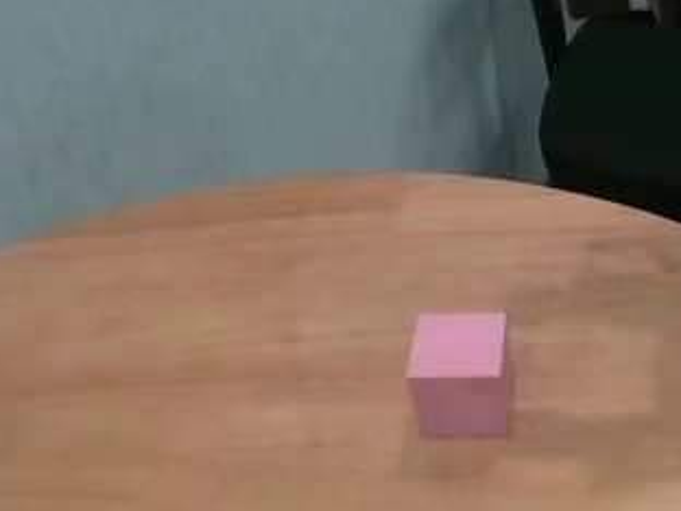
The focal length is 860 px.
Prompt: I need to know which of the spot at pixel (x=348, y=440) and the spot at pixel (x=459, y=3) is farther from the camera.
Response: spot at pixel (x=459, y=3)

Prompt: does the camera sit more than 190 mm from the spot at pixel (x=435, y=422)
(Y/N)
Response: Y

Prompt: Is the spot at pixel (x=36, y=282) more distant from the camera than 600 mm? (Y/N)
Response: N

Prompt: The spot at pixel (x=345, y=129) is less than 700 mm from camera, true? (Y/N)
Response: N

